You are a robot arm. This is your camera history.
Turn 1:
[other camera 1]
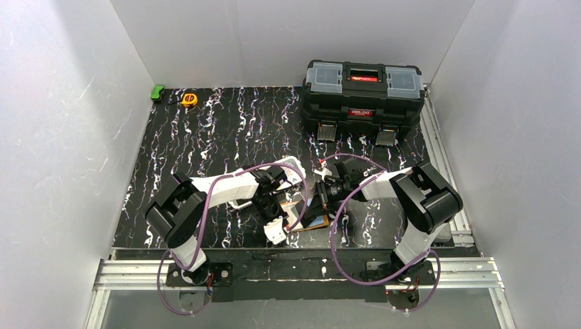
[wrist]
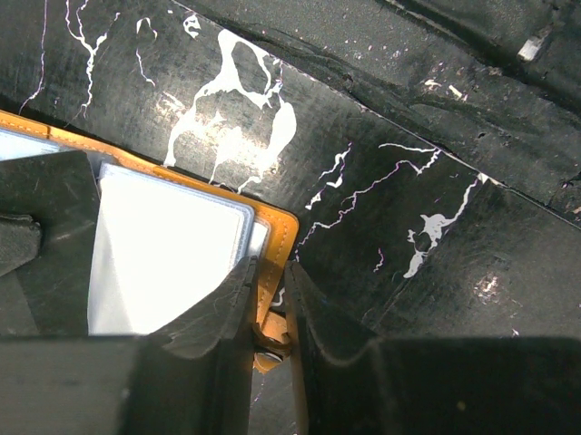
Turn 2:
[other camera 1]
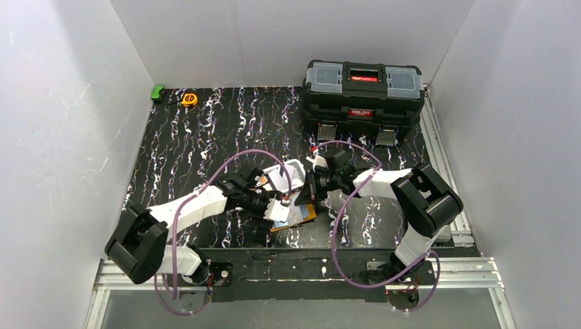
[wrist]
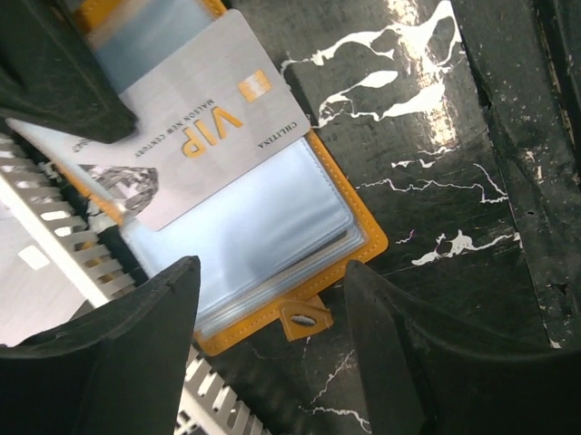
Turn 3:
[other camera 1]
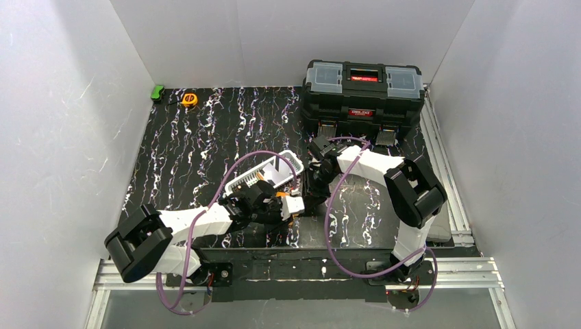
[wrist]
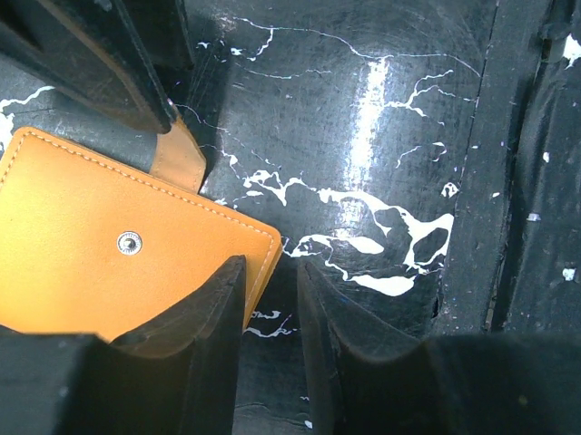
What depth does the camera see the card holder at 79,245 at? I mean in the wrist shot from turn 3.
140 millimetres
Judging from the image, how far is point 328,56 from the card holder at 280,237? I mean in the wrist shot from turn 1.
68 millimetres
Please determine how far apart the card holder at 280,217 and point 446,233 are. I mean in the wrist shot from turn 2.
72 millimetres
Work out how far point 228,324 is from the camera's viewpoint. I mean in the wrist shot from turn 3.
96 millimetres
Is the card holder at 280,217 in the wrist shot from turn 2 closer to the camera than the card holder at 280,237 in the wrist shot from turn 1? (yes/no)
no
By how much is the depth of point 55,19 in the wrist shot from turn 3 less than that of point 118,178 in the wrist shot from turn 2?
76 millimetres
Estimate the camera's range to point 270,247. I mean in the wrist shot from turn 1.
147 millimetres
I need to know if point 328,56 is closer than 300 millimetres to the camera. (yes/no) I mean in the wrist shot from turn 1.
yes
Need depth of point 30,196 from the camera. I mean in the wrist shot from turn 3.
137 millimetres
